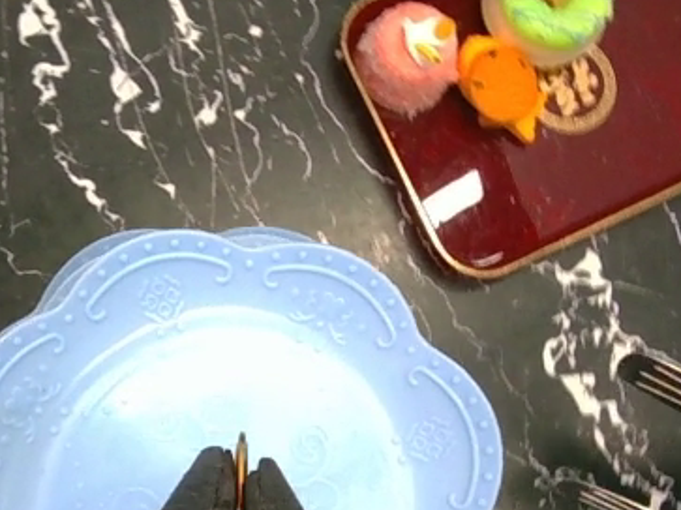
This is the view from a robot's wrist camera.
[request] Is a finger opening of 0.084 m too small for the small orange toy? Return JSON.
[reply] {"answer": false}
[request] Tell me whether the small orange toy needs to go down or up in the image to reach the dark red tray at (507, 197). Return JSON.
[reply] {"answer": "down"}
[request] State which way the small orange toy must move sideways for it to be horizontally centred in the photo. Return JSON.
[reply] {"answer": "left"}
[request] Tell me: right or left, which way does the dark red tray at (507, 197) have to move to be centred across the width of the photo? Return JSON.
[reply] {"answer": "left"}
